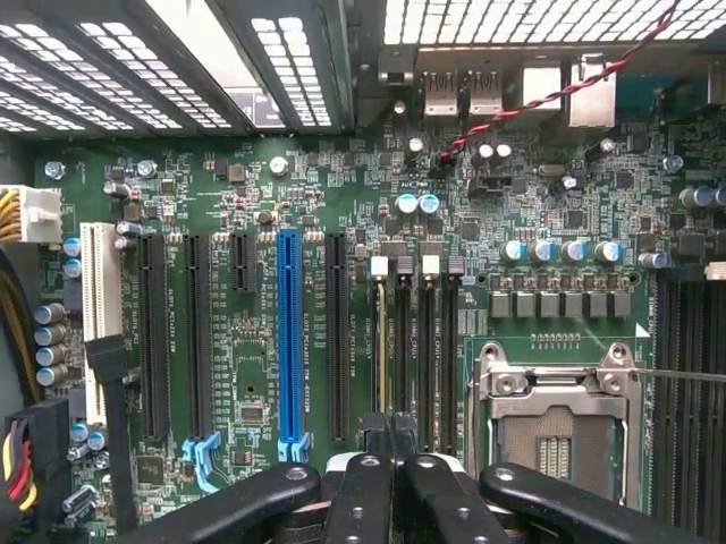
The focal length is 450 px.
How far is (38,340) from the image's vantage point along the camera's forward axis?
19.3 centimetres

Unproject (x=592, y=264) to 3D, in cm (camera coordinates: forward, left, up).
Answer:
(19.4, -10.1, 0.6)

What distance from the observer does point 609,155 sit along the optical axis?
7.57 inches

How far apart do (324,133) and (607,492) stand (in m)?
0.20

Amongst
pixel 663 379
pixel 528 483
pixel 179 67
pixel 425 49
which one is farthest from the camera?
pixel 663 379

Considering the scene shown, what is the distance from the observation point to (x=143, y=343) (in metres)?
0.19

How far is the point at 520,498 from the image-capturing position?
0.303 ft

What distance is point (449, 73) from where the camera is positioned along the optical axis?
17.5cm

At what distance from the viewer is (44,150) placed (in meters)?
0.20

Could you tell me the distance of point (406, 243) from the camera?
0.20 m

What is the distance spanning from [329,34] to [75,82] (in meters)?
0.08

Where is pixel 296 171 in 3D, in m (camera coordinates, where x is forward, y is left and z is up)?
(0.196, 0.028, 0.046)

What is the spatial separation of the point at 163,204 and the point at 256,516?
0.15 metres

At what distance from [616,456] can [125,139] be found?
0.26m

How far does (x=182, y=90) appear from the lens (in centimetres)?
14.2

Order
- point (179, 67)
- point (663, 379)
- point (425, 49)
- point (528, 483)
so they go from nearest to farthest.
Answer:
point (528, 483) < point (179, 67) < point (425, 49) < point (663, 379)

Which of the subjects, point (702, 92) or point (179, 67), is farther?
point (702, 92)

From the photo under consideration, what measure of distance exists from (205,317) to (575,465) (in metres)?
0.17

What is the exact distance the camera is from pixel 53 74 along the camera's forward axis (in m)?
0.13

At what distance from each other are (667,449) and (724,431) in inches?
1.02

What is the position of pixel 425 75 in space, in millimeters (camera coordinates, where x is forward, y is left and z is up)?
(175, -25, 80)

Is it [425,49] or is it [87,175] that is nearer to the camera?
[425,49]
